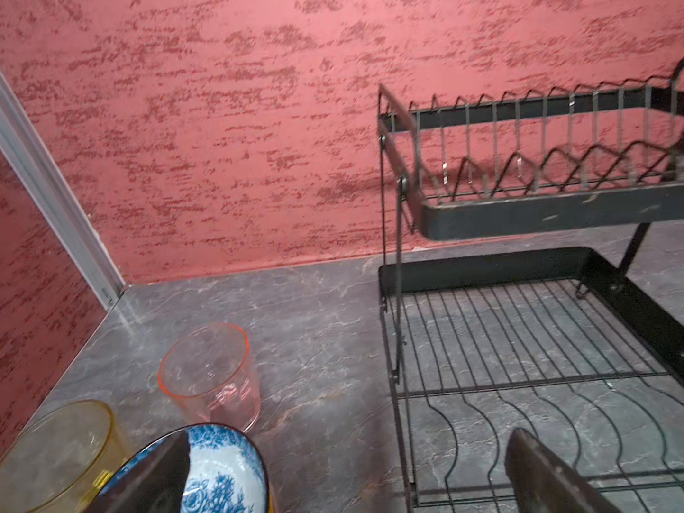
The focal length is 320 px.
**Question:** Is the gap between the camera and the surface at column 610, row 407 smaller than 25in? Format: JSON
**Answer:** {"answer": true}

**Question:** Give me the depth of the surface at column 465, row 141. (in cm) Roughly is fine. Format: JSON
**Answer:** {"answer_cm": 50}

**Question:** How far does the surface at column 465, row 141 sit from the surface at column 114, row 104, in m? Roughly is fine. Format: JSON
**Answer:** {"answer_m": 0.51}

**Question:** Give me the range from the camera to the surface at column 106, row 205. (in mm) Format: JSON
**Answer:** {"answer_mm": 529}

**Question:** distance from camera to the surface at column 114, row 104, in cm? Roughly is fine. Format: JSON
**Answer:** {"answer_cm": 45}

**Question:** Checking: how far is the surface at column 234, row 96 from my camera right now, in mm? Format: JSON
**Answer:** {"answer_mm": 452}

